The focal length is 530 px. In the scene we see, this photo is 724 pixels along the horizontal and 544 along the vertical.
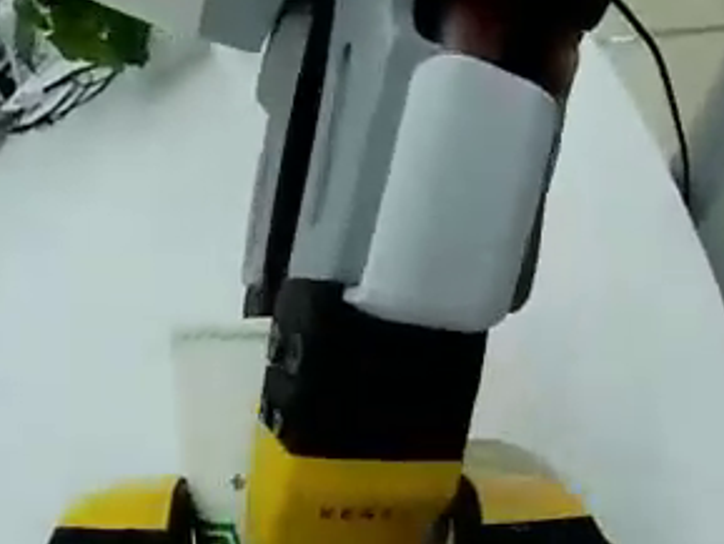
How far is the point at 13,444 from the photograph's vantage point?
1.154 feet

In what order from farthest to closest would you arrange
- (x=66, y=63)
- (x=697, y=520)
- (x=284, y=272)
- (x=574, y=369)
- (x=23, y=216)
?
(x=66, y=63) > (x=23, y=216) > (x=574, y=369) > (x=697, y=520) > (x=284, y=272)

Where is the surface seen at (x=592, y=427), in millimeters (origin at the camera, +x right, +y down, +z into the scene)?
(124, 84, 258)

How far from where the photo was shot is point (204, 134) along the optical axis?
1.879ft

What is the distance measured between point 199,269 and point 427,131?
15.40 inches

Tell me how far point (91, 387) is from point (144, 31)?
53.1 centimetres

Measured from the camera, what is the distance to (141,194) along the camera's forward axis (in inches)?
20.92

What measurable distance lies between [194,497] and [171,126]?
60.0 cm

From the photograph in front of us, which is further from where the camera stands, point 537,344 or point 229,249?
point 229,249

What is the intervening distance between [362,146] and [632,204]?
337 mm

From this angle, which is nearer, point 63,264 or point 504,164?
point 504,164

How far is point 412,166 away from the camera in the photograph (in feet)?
0.202

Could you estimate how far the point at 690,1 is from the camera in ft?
6.223

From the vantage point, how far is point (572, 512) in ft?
0.278

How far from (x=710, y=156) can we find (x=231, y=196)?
1.345ft

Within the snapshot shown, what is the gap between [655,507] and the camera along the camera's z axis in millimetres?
219

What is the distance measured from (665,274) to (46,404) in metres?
0.468

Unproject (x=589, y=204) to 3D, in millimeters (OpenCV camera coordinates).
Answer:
(163, -45, 352)

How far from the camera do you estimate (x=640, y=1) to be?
199.3 centimetres

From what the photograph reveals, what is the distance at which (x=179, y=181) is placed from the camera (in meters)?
0.522

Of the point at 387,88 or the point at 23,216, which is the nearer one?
the point at 387,88

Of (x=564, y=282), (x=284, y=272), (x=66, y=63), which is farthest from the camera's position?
(x=66, y=63)

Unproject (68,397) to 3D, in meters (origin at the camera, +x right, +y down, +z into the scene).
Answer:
(-0.232, 0.105, 0.371)
